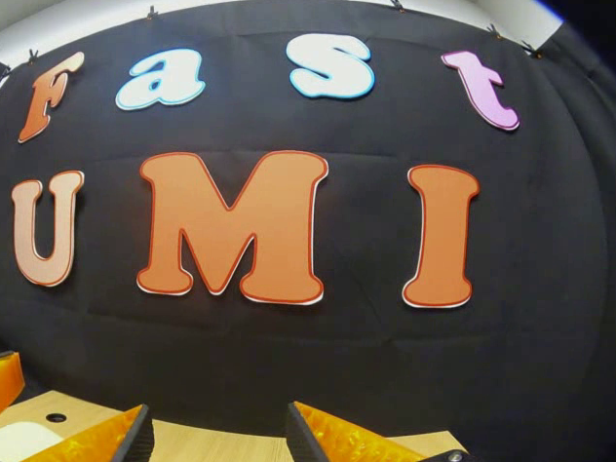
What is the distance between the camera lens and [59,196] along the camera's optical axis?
1.802 feet

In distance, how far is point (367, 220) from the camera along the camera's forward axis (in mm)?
557

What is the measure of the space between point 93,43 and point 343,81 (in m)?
0.737

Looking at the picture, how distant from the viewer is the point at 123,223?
55.0 cm

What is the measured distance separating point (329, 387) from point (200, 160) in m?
0.562

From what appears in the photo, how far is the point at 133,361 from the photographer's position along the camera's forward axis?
0.533 meters

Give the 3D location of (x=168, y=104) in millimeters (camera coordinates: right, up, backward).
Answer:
(-278, 326, -587)

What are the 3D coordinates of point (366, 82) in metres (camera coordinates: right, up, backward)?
(0.150, 0.356, -0.597)

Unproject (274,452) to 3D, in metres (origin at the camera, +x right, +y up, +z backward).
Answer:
(-0.030, -0.520, -0.503)

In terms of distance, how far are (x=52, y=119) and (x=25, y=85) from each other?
0.308 metres

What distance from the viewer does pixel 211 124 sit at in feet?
1.888

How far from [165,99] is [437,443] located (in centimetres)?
109.6

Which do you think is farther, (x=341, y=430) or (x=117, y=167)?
(x=117, y=167)

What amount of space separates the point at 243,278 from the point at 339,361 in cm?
25.8

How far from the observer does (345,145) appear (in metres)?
0.572

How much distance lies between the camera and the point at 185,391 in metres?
0.539

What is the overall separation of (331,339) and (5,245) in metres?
0.857

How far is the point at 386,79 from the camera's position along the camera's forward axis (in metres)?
0.600

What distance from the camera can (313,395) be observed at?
1.802 feet

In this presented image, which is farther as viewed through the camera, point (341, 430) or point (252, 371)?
point (252, 371)

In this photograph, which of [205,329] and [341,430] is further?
[205,329]
